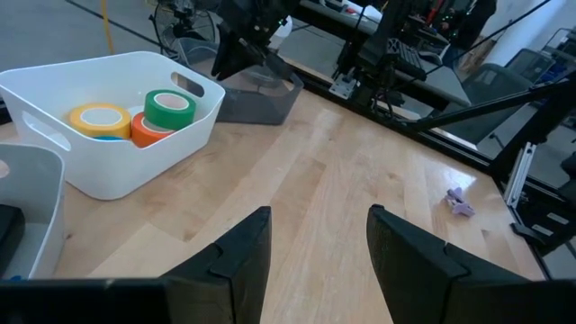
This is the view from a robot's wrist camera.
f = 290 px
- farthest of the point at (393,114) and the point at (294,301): the point at (393,114)
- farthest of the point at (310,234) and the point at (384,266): the point at (310,234)
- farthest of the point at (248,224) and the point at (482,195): the point at (482,195)
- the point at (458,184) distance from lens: 58 cm
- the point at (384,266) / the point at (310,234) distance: 26 cm
